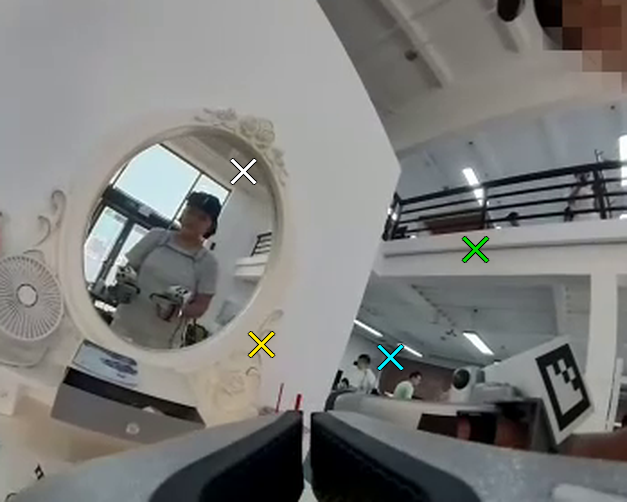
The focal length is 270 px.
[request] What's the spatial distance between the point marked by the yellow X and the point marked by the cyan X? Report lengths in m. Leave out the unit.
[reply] 4.82
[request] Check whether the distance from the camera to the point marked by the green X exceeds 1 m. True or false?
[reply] True
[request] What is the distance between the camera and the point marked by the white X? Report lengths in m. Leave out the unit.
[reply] 0.76
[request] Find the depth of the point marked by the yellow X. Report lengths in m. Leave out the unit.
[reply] 0.70
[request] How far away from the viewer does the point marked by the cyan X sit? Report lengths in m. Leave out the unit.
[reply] 4.87
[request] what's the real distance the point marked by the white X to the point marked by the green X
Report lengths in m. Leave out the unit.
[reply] 2.44
